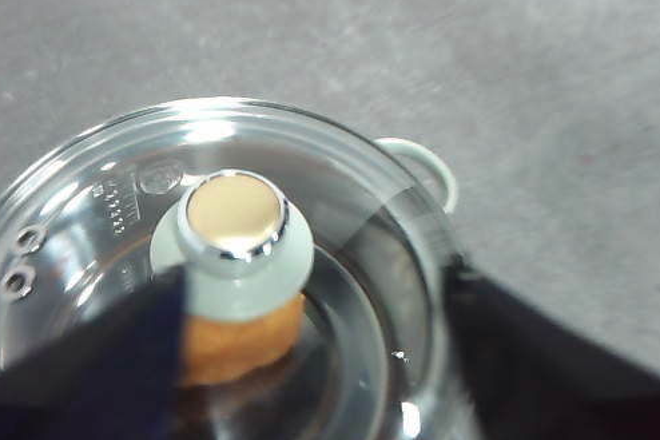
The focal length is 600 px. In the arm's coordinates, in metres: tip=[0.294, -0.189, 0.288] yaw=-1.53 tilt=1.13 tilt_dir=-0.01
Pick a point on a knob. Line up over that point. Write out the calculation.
Knob: at (231, 244)
Spot straight below the gripper: below the image
Error right in the image ≈ -0.024 m
Error up in the image ≈ 0.067 m
Image right, in the arm's axes = (cos(yaw), sin(yaw)) = (cos(-1.53), sin(-1.53)) = (0.041, -0.999)
Image up, in the arm's axes = (-sin(yaw), cos(yaw)) = (0.999, 0.041)
Move = error right * image right + error up * image up = -0.024 * (0.041, -0.999) + 0.067 * (0.999, 0.041) = (0.066, 0.027) m
New position = tip + move = (0.294, -0.189) + (0.066, 0.027) = (0.360, -0.162) m
Distance to move = sqrt(0.066^2 + 0.027^2) = 0.071 m
Already lined up (within 0.02 m)? 0.071 >= 0.02, so no
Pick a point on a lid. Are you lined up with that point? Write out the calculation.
Lid: at (80, 234)
Spot straight below the gripper: below the image
Error right in the image ≈ -0.109 m
Error up in the image ≈ 0.124 m
Image right, in the arm's axes = (cos(yaw), sin(yaw)) = (cos(-1.53), sin(-1.53)) = (0.041, -0.999)
Image up, in the arm's axes = (-sin(yaw), cos(yaw)) = (0.999, 0.041)
Move = error right * image right + error up * image up = -0.109 * (0.041, -0.999) + 0.124 * (0.999, 0.041) = (0.119, 0.114) m
New position = tip + move = (0.294, -0.189) + (0.119, 0.114) = (0.413, -0.075) m
Distance to move = sqrt(0.119^2 + 0.114^2) = 0.165 m
Lined up (within 0.02 m)? 0.165 >= 0.02, so no
